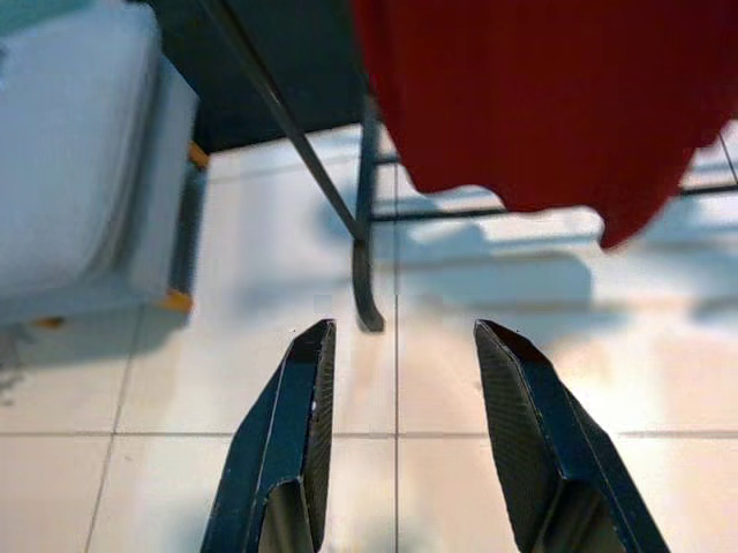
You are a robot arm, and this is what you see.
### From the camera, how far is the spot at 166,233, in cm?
81.3 cm.

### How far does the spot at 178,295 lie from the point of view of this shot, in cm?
88.6 cm.

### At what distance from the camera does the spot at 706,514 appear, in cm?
58.8 cm.

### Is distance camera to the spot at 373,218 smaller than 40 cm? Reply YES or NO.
NO.

